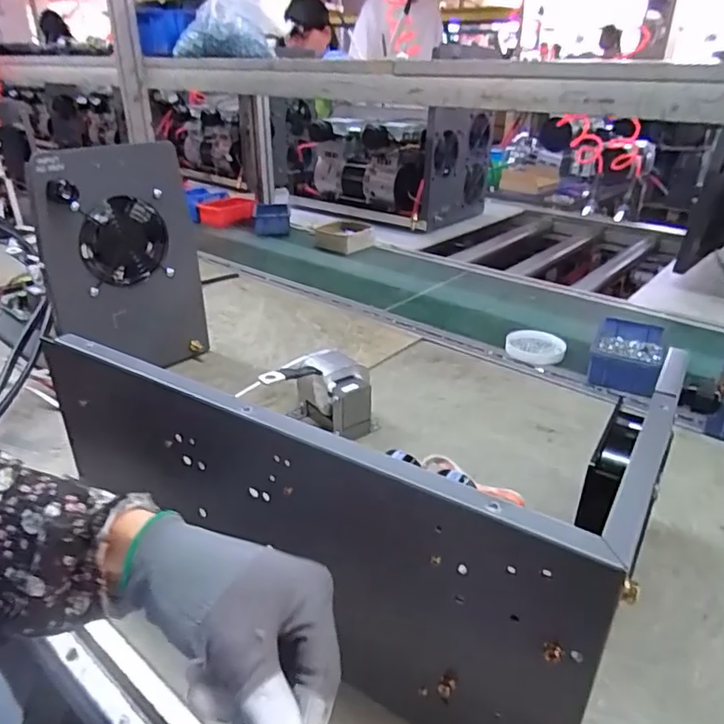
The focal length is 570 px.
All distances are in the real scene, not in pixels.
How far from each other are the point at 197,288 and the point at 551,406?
515 mm

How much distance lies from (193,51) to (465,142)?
0.716 meters

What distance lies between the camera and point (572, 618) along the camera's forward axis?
0.279 m

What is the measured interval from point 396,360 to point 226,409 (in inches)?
20.81

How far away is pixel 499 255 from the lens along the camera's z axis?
1472mm

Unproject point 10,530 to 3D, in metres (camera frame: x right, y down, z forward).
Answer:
(-0.188, 0.090, 0.306)

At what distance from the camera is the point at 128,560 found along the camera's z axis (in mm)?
285

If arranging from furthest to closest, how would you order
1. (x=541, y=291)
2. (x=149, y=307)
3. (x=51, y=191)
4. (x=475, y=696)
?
(x=541, y=291), (x=149, y=307), (x=51, y=191), (x=475, y=696)

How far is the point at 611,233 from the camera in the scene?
1604 millimetres

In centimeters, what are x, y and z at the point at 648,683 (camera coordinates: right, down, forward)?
(20.9, 23.4, 41.5)

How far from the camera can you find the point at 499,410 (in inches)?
29.25

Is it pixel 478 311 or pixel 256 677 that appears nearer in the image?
pixel 256 677

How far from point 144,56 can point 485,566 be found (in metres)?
1.368

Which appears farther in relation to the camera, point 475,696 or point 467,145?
point 467,145

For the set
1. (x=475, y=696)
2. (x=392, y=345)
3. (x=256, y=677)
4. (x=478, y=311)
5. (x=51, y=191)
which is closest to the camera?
(x=256, y=677)

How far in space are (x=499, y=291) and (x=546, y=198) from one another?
0.933 metres

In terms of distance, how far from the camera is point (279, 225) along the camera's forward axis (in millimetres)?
1463

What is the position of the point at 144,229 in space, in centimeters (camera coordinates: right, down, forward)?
(-28.6, -17.5, 75.2)

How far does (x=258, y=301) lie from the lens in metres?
1.073

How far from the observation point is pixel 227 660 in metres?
0.260

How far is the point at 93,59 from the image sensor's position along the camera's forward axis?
1.473m

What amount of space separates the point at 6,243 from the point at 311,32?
1480mm

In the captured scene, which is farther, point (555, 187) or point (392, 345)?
point (555, 187)
